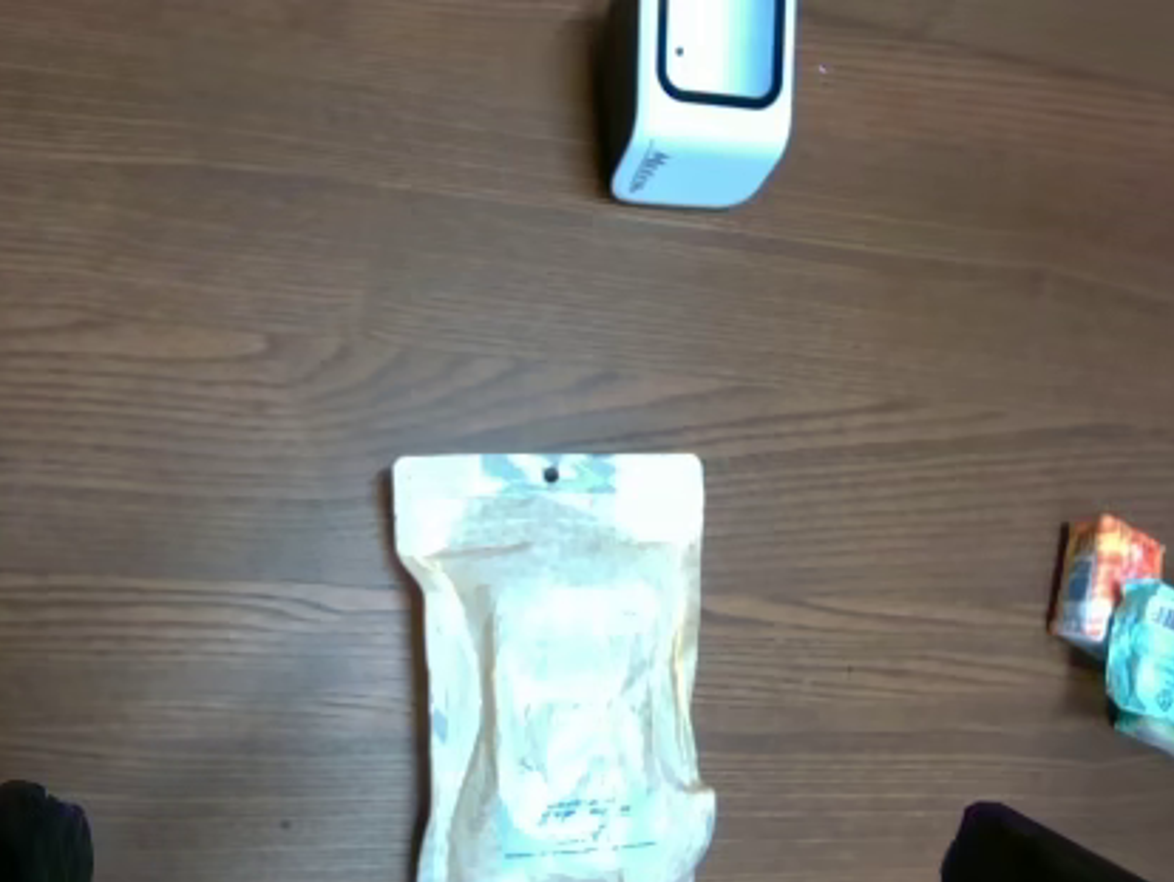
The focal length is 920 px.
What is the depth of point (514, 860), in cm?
41.3
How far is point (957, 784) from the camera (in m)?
0.52
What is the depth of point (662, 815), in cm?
43.1
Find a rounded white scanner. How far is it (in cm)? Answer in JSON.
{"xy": [701, 52], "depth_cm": 46.9}
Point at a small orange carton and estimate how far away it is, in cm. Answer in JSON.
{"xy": [1110, 551], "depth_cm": 53.8}
